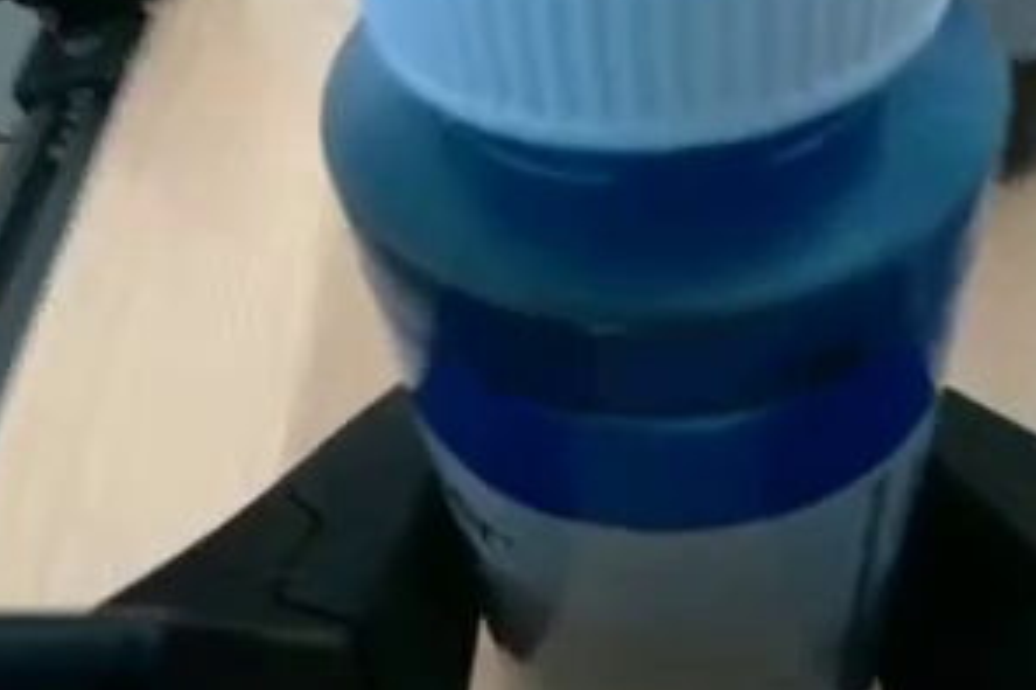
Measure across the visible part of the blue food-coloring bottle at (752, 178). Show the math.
Real size ≈ 3.3 cm
Endpoints: (342, 196), (988, 168)
Size in the image = sqrt((988 - 342)^2 + (196 - 168)^2) = 647 px
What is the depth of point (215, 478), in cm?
14.4
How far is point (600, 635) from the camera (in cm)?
7.4
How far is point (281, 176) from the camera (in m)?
0.183
